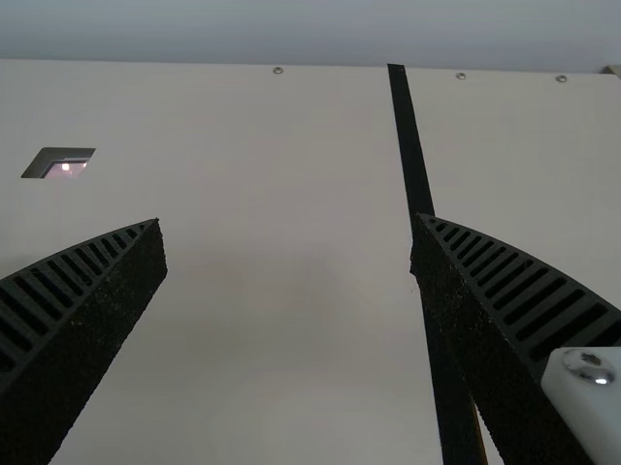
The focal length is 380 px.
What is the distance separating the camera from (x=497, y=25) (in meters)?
0.54

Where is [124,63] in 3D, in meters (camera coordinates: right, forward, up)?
(-0.273, 0.553, 0.247)

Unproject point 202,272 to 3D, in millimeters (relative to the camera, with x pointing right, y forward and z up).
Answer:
(-92, 322, -34)

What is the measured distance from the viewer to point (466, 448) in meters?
0.24

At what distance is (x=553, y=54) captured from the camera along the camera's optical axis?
1.853ft

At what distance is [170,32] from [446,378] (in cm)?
58.8

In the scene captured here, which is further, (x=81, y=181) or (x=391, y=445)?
(x=81, y=181)

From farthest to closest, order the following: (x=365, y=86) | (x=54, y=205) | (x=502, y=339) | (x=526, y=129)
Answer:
(x=365, y=86)
(x=526, y=129)
(x=54, y=205)
(x=502, y=339)

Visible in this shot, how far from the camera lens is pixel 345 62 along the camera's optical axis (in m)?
0.59

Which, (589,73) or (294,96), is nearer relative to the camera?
(294,96)

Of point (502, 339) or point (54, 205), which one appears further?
point (54, 205)

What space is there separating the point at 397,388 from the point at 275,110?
1.143 ft

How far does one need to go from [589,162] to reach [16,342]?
50.5cm

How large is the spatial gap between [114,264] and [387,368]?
0.733ft

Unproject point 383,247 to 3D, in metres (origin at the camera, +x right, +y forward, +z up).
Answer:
(0.064, 0.339, -0.014)

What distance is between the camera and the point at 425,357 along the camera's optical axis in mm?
277

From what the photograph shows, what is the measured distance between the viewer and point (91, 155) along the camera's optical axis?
1.384 feet

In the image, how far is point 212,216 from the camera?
1.188ft

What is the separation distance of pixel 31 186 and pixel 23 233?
6.7 centimetres

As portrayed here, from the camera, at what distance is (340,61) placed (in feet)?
1.93

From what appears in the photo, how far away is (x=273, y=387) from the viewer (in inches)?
10.39

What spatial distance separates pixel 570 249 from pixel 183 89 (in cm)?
48.0

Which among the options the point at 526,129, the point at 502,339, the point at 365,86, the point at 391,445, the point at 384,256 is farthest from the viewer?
the point at 365,86
